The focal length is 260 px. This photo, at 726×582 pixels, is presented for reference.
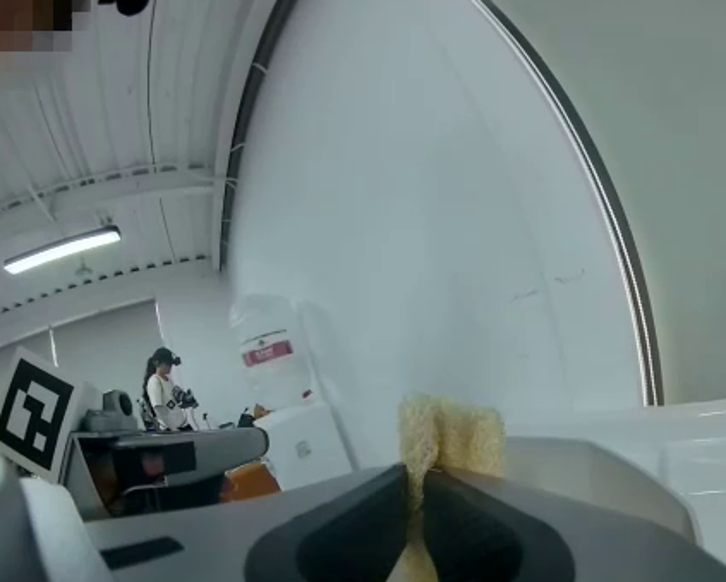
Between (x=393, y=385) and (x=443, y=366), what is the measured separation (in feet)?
0.673

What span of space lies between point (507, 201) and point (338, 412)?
966mm

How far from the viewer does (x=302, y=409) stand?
0.950 m

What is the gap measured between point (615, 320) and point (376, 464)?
873mm

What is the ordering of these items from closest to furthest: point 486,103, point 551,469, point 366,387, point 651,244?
point 551,469
point 651,244
point 486,103
point 366,387

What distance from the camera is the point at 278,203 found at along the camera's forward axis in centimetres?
127.0

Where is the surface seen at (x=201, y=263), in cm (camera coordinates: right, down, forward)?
(-231.7, -44.5, 363.7)

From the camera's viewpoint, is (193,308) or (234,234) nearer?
(234,234)

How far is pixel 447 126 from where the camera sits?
1.402 feet

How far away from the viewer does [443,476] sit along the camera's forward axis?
8.3 cm

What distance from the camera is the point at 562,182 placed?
27.6 cm

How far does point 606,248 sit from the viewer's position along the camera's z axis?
0.235 m

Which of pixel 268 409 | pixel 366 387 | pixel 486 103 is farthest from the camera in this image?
pixel 268 409

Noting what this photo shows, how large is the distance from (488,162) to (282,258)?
3.648 ft

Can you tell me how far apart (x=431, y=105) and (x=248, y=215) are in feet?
5.818

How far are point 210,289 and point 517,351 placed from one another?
158.80 inches

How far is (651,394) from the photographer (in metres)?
0.189

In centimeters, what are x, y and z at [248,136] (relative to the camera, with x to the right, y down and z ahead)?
(-87.0, -114.5, 183.1)

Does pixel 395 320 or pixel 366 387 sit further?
pixel 366 387

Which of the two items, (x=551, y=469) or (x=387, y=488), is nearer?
(x=387, y=488)

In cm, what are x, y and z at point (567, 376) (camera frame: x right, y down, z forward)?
(28.6, 11.4, 28.2)

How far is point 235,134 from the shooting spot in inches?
74.13

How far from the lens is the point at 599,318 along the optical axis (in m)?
0.244
